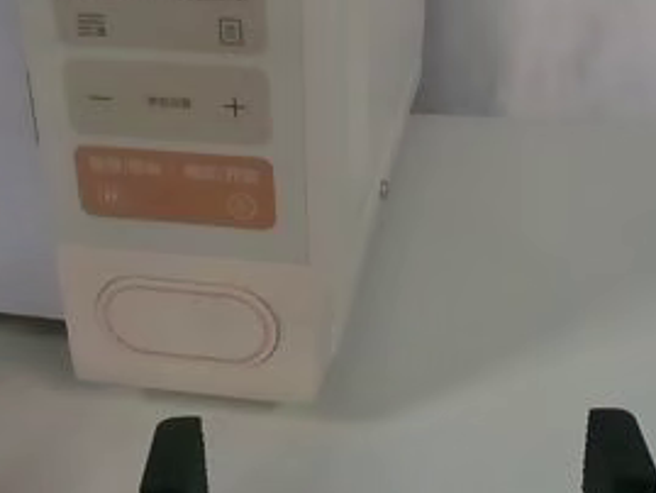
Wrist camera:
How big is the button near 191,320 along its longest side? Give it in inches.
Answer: About 2.3 in.
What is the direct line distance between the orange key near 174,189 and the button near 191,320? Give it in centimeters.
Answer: About 4.6 cm.
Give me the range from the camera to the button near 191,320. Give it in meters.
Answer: About 0.295 m.
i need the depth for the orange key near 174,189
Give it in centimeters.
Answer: About 27.5 cm.
